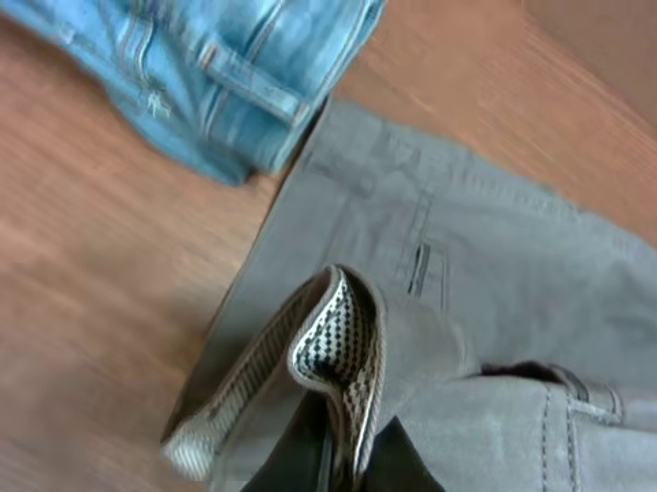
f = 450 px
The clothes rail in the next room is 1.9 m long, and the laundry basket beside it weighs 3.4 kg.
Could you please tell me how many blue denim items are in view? One
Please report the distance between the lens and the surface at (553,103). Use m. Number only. 0.372
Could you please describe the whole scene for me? A grey garment lies on a brown, wood-like surface, with part of it bunched up at the dark gripper tips so that a patterned lining shows. A folded blue denim item rests near the top left. The image is slightly blurry.
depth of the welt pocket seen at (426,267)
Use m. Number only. 0.286
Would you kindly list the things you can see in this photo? There is a blue denim garment, a grey garment with a patterned inner lining, a wooden-looking surface and the dark tips of a gripper.
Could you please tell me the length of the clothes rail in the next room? 1.9 m
